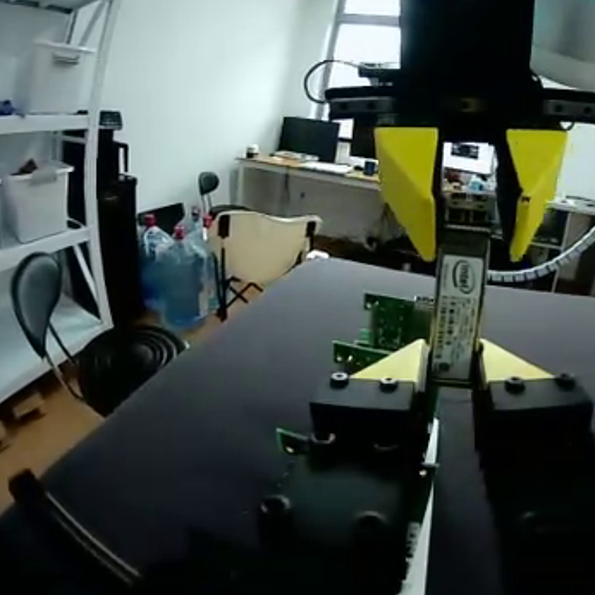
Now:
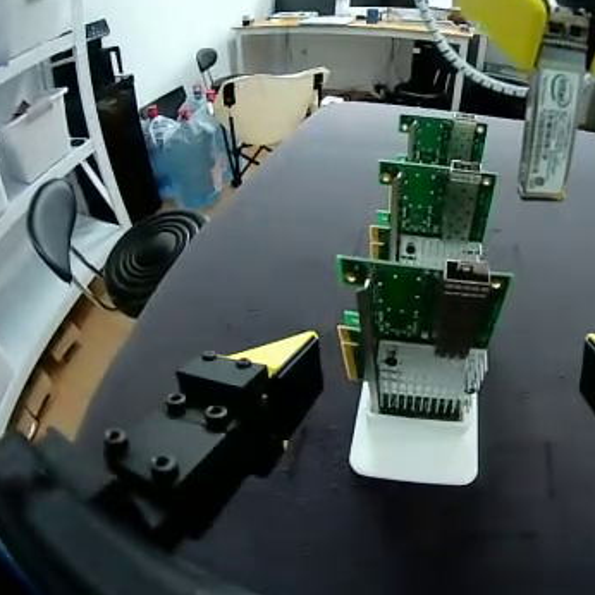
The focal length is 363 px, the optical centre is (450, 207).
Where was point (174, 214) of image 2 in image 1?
[155, 330]
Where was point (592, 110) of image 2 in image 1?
[581, 268]
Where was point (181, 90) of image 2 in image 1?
[180, 207]
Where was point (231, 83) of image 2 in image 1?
[227, 215]
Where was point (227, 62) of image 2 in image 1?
[228, 192]
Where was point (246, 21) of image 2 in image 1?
[250, 153]
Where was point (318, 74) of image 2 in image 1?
[311, 223]
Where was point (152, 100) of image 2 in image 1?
[150, 209]
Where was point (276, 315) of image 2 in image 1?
[236, 456]
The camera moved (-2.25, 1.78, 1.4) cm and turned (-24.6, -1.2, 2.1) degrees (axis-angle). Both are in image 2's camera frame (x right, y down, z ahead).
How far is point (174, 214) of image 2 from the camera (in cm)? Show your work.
Match in image 1: (155, 330)
Lens distortion: too large to triangulate
Depth by eye ≈ 69.1 cm
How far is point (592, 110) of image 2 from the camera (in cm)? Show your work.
Match in image 1: (581, 268)
Lens distortion: too large to triangulate
Depth by eye ≈ 286.5 cm
